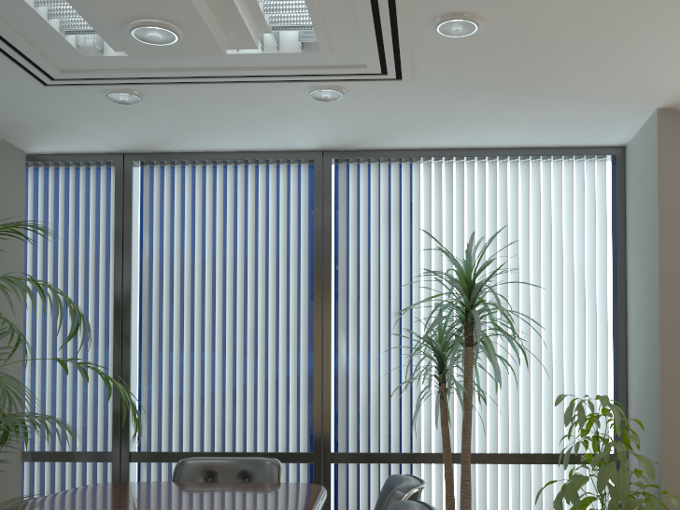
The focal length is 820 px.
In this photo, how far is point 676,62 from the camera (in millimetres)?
4512

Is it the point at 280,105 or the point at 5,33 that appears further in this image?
the point at 280,105

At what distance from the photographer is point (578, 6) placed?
3893 mm

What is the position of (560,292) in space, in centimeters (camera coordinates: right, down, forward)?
(165, 28, 607)

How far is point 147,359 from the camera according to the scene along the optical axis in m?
6.32

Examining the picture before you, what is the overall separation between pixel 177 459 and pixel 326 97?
290 cm

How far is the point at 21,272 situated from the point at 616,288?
14.5 ft

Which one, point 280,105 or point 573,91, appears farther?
point 280,105

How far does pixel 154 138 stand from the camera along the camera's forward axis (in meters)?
6.11

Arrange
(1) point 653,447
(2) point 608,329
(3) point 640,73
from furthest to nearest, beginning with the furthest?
(2) point 608,329, (1) point 653,447, (3) point 640,73

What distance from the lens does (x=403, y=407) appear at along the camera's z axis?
610 centimetres

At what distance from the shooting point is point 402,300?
623cm

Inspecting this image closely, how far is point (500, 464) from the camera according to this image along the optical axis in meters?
5.96

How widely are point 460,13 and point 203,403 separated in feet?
11.8

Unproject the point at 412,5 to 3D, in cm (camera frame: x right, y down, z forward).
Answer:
(34, -114, 393)

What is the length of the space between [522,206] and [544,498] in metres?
2.19

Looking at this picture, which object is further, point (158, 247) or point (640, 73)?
point (158, 247)

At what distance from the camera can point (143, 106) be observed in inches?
214

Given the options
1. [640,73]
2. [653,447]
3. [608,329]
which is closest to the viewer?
[640,73]

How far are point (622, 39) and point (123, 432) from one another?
434 cm

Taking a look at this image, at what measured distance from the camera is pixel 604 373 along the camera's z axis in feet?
19.5

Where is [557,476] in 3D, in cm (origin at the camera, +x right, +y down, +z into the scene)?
(161, 164, 590)

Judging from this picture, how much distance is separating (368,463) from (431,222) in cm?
188
